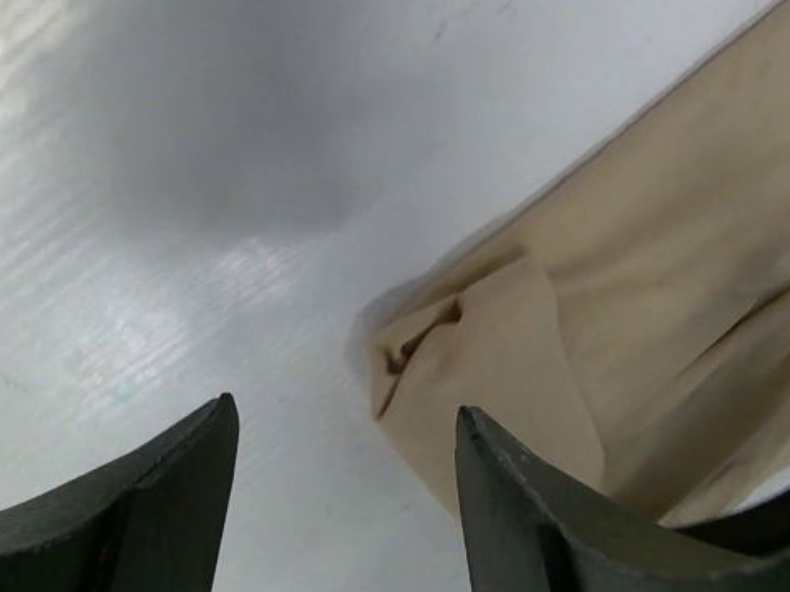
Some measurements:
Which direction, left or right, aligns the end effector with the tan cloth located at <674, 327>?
right
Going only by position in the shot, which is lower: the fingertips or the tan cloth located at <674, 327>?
the fingertips
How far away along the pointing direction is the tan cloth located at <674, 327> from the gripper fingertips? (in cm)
9.1 cm
